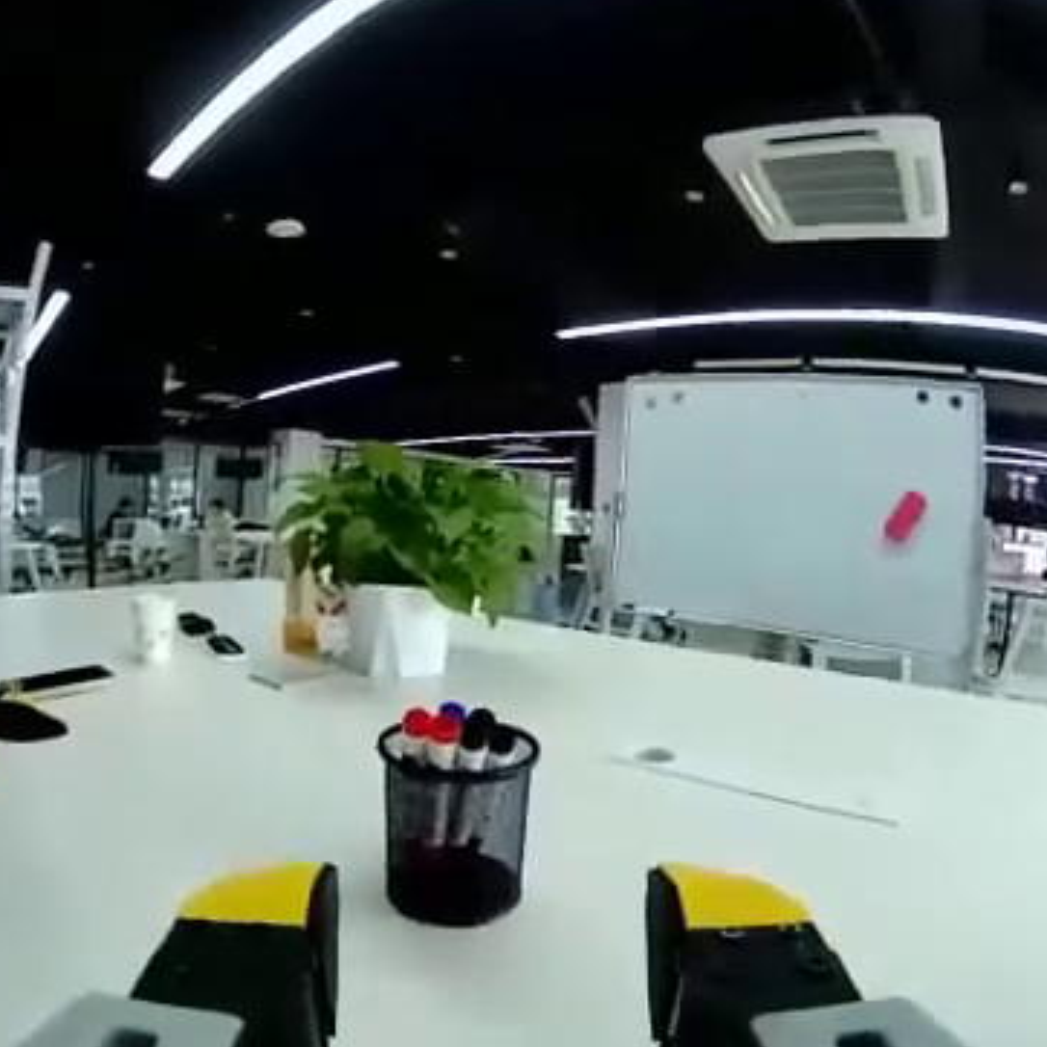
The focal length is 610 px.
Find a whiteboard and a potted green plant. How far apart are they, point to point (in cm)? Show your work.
Whiteboard: at (796, 513), depth ≈ 120.5 cm
Potted green plant: at (412, 542), depth ≈ 76.0 cm
Difference in the image plane ≈ 80.8 cm
Depth difference = 120.5 - 76.0 = 44.5 cm
Distance = √(difference in the image plane² + depth difference²) = √(80.8² + 44.5²) = 92.2 cm
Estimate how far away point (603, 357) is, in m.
4.701
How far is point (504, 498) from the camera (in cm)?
84.2
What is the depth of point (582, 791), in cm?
50.0
